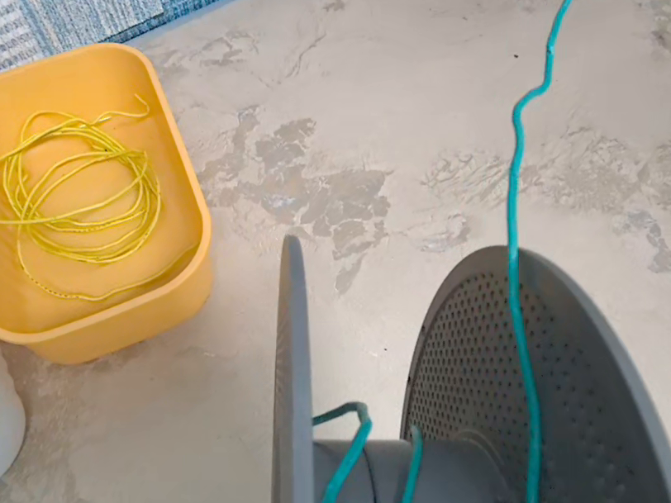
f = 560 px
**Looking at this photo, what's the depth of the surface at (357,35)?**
Estimated at 58.3 cm.

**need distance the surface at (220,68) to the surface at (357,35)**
Around 13.9 cm, point to point.

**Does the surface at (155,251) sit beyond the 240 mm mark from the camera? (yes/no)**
yes

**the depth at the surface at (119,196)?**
Estimated at 46.9 cm.

